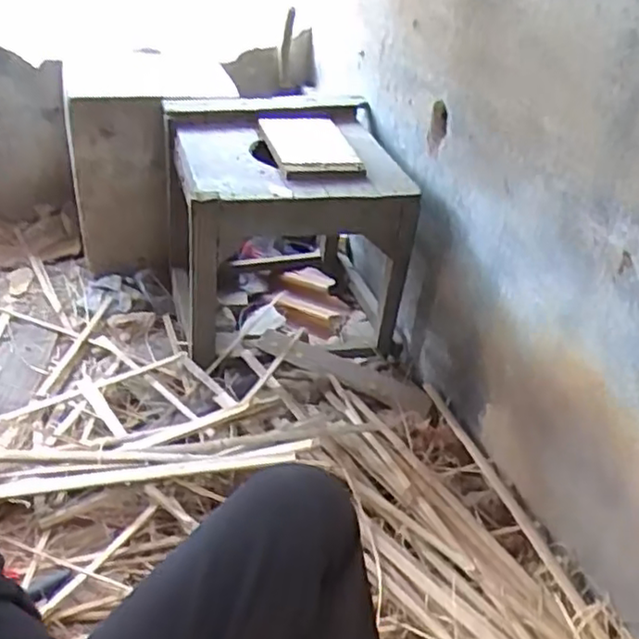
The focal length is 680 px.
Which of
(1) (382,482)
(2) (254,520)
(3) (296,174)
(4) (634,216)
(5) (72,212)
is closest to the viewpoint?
(2) (254,520)

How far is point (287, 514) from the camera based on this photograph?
577 millimetres

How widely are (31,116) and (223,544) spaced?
1402 millimetres

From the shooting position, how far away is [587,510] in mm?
1034

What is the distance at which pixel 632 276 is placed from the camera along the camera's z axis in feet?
2.80

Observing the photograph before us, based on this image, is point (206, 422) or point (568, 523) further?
point (206, 422)

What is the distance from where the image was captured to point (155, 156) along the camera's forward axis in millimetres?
1527

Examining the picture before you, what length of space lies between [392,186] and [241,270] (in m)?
0.55

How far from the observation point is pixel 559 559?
1.03 m

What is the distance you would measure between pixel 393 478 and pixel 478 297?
1.182 feet

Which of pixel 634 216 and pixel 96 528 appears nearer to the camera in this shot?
pixel 634 216

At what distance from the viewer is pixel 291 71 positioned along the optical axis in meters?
1.91

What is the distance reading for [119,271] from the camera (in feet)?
5.46

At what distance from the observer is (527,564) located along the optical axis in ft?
3.41

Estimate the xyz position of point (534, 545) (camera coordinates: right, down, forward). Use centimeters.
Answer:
(33.9, 35.5, 106.6)

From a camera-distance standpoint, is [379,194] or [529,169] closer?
[529,169]

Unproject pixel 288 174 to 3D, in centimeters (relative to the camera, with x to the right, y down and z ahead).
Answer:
(-5.9, -27.8, 129.9)

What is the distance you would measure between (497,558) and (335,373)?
50.3cm

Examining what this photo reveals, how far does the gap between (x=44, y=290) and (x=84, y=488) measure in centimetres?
68.7

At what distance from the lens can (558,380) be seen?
1.07 meters

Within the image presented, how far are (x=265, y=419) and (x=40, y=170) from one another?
92.7cm

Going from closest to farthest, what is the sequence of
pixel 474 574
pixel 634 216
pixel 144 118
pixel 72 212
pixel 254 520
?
pixel 254 520, pixel 634 216, pixel 474 574, pixel 144 118, pixel 72 212

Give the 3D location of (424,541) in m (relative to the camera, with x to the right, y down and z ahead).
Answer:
(0.162, 0.343, 1.048)
